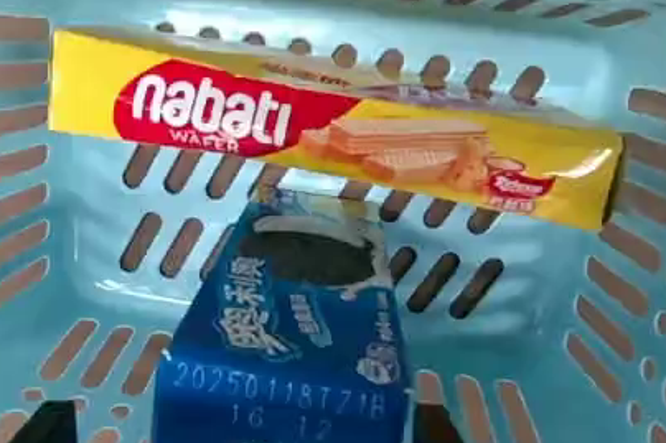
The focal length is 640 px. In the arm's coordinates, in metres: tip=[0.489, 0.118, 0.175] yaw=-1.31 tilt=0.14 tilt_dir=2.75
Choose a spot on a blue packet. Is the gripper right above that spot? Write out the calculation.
Blue packet: pixel (286, 386)
Spot straight below the gripper: (247, 418)
Gap right in the image ≈ 0.009 m
Gap up in the image ≈ 0.009 m
Image right, in the arm's axes = (cos(yaw), sin(yaw)) = (cos(-1.31), sin(-1.31)) = (0.258, -0.966)
Image up, in the arm's axes = (-sin(yaw), cos(yaw)) = (0.966, 0.258)
Move = gap right × image right + gap up × image up = 0.009 × (0.258, -0.966) + 0.009 × (0.966, 0.258) = (0.011, -0.006) m
Goal = tip + move = (0.489, 0.118) + (0.011, -0.006) = (0.500, 0.112) m
Length of the move = √(0.011² + (-0.006)²) = 0.013 m
Lined up (within 0.02 m)? 0.013 < 0.02, so yes
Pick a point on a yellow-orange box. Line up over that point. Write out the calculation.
Yellow-orange box: pixel (330, 127)
Spot straight below the gripper: (247, 418)
Gap right in the image ≈ 0.018 m
Gap up in the image ≈ 0.063 m
Image right, in the arm's axes = (cos(yaw), sin(yaw)) = (cos(-1.31), sin(-1.31)) = (0.258, -0.966)
Image up, in the arm's axes = (-sin(yaw), cos(yaw)) = (0.966, 0.258)
Move = gap right × image right + gap up × image up = 0.018 × (0.258, -0.966) + 0.063 × (0.966, 0.258) = (0.066, -0.001) m
Goal = tip + move = (0.489, 0.118) + (0.066, -0.001) = (0.555, 0.117) m
Length of the move = √(0.066² + (-0.001)²) = 0.066 m
Lined up already (within 0.02 m)? 0.066 ≥ 0.02, so no
